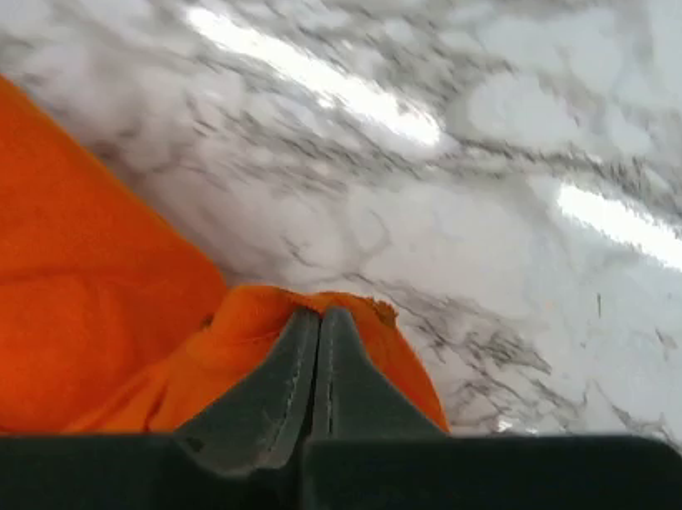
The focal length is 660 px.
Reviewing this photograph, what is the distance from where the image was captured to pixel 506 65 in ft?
1.262

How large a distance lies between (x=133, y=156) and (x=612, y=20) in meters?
0.316

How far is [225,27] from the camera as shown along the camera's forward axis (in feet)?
1.400

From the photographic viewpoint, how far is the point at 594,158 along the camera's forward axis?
1.231 ft

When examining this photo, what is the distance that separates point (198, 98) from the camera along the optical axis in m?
0.433

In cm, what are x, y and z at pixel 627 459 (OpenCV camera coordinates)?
(1.5, 1.1, 3.4)

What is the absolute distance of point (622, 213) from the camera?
37.3 cm

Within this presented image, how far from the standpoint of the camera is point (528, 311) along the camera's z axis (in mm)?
388

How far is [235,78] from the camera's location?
1.399 feet

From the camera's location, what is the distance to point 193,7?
432 millimetres

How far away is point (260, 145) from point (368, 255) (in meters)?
0.101

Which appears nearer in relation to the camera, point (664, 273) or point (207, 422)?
point (207, 422)

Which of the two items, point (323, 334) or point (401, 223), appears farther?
point (401, 223)

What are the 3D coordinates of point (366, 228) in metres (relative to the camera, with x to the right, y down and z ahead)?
(0.016, -0.017, 0.410)

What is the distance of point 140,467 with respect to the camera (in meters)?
0.037

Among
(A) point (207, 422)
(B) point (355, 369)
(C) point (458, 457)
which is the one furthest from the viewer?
(B) point (355, 369)

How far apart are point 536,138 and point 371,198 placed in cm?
10.5

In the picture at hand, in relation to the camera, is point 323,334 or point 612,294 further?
point 612,294

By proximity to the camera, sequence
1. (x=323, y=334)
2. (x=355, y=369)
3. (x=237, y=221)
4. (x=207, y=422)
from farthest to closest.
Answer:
(x=237, y=221) > (x=323, y=334) > (x=355, y=369) > (x=207, y=422)

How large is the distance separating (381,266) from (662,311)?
0.542 ft

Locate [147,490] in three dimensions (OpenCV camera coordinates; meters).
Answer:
(-0.011, 0.013, 0.038)

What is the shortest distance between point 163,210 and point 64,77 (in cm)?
12.2

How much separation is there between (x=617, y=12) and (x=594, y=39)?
0.020 metres
